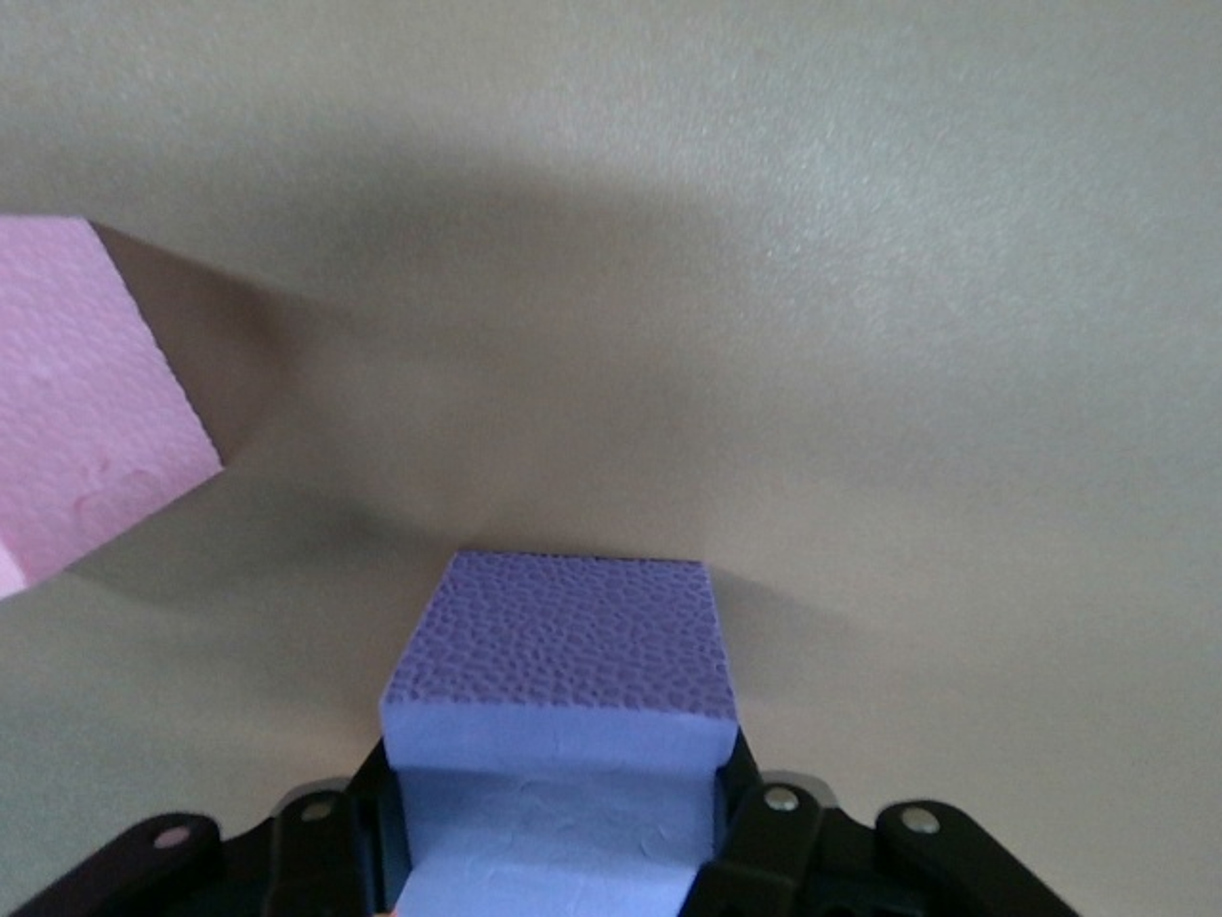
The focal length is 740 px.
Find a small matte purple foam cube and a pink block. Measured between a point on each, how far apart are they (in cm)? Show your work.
Small matte purple foam cube: at (562, 721), depth: about 12.0 cm
Pink block: at (104, 440), depth: about 13.8 cm
Difference in the image plane: about 9.9 cm
Depth difference = 13.8 - 12.0 = 1.8 cm
Total distance = sqrt(difference in the image plane^2 + depth difference^2) = sqrt(9.9^2 + 1.8^2) = 10.1 cm
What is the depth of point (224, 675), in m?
0.19
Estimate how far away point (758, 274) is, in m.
0.15
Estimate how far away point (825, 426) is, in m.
0.17
